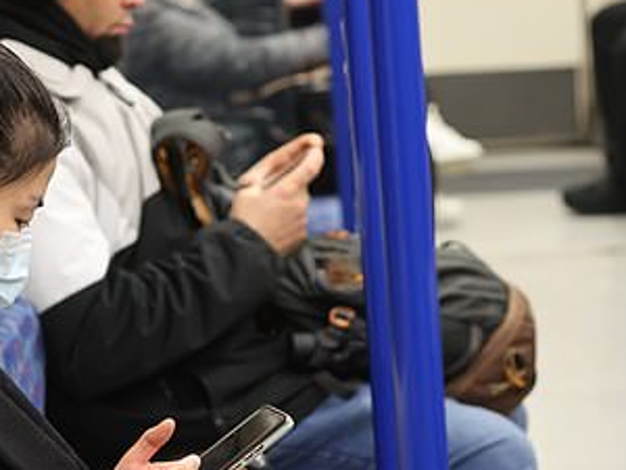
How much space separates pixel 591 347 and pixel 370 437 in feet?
14.4

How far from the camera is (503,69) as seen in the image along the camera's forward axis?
14.4 m

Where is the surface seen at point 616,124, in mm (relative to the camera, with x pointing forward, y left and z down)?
(12293, -1136, -414)

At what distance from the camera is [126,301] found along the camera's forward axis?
16.1 ft

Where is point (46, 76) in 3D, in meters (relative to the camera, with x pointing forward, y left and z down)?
(5.14, 0.42, -0.25)

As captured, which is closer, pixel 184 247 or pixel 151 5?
pixel 184 247

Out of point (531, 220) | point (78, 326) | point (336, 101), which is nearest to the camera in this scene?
point (78, 326)

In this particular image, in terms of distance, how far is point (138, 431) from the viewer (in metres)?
4.99

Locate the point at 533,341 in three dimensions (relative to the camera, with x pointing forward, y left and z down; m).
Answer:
(5.53, -0.37, 0.18)

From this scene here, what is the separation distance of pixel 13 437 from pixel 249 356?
1.80 metres

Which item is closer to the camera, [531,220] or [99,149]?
[99,149]

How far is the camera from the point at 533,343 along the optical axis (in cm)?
554

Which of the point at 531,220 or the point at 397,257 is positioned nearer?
the point at 397,257

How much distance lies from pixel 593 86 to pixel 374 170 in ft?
34.3

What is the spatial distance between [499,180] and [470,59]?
0.92 metres

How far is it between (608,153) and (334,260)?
7229 millimetres

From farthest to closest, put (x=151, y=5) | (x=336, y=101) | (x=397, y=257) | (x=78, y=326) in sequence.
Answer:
(x=151, y=5) > (x=336, y=101) > (x=78, y=326) > (x=397, y=257)

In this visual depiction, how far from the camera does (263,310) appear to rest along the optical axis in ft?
17.2

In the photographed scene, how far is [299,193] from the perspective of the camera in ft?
16.7

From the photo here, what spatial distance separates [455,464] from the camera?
5231 millimetres

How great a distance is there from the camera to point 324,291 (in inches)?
206

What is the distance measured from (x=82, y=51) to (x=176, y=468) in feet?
6.30

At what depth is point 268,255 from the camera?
501 centimetres
